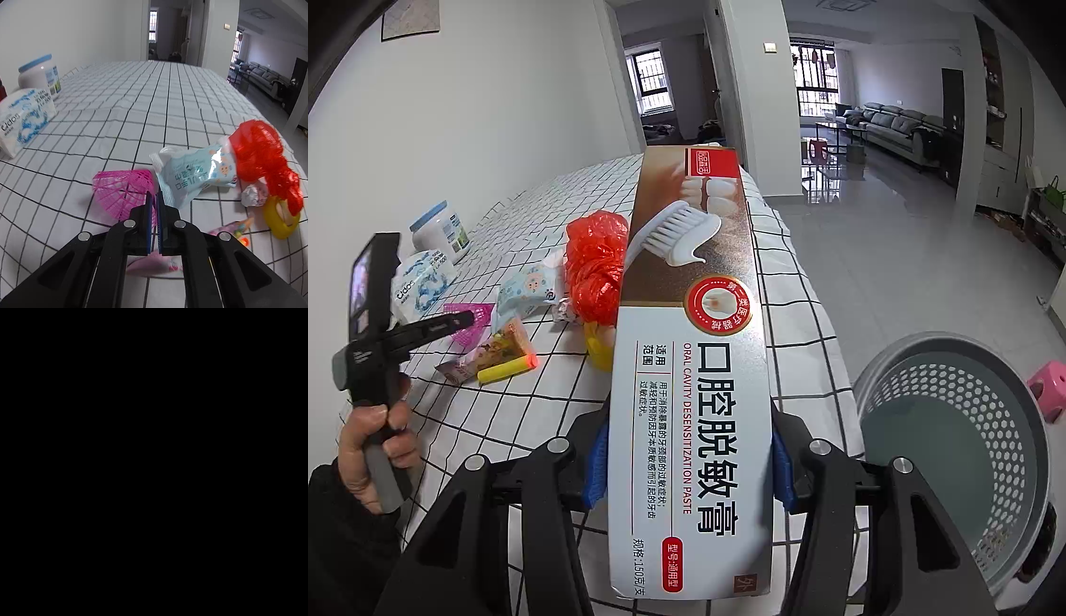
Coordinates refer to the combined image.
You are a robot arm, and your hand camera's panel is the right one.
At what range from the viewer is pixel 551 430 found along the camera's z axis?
0.190 m

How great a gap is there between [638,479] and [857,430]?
14.0 cm

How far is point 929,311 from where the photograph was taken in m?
1.100

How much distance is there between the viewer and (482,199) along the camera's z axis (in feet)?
2.548

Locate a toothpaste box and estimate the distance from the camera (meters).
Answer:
[692, 379], 0.093 meters

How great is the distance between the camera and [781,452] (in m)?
0.078

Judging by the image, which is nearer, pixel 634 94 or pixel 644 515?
pixel 644 515

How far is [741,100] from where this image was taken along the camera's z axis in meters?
1.587

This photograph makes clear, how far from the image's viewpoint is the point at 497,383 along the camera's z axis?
234mm

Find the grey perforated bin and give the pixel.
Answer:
(957,426)

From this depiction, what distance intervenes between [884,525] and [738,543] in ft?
0.145

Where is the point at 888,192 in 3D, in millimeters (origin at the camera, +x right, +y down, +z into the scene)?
(2022, -1326, 2207)

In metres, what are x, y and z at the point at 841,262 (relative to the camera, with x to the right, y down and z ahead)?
(0.876, -0.349, 1.483)

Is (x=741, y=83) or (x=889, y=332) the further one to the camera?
(x=741, y=83)

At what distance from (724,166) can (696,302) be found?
8.1 cm

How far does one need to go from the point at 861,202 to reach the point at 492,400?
8.960 ft

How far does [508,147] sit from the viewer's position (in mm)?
871

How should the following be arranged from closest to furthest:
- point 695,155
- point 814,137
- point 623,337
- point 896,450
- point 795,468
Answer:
point 795,468, point 623,337, point 695,155, point 896,450, point 814,137

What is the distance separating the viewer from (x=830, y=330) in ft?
0.684
